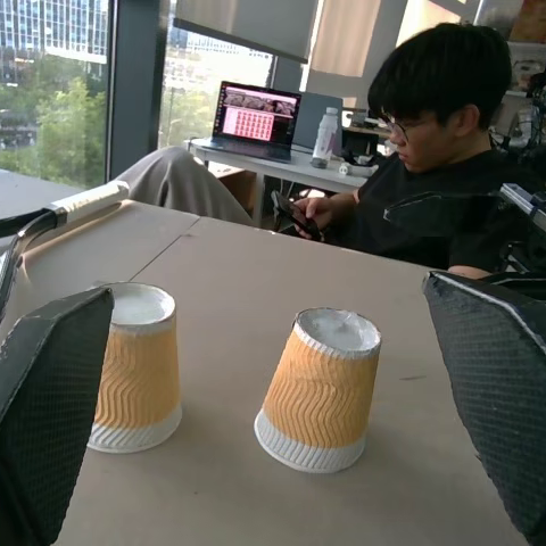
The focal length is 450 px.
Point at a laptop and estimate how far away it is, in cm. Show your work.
Pixel: (255, 120)
Opposite edges: (215, 114), (295, 129)
Apparent size = sqrt((295 - 215)^2 + (129 - 114)^2) = 81 px
Actual size: about 29.8 cm
Distance = focal length * actual size / apparent size = 450 * 29.8 / 81 = 165.6 cm
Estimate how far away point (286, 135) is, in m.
1.630
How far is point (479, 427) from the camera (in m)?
0.081
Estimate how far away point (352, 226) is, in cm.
106.8
